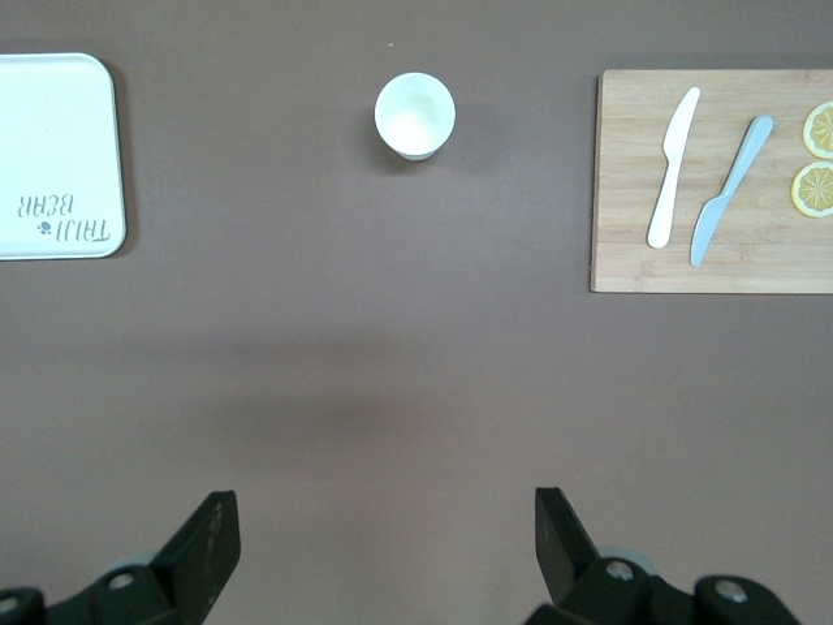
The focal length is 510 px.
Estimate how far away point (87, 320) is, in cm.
58.4
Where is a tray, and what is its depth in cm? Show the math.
Pixel: (57, 156)
Edges: (63, 54), (63, 258)
Apparent span = 258 − 54 = 204 px
True span ≈ 22.3 cm
Distance from the camera = focal length × true span / apparent span = 510 × 22.3 / 204 = 55.8 cm
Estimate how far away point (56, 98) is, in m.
0.554
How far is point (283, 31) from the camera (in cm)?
54.7
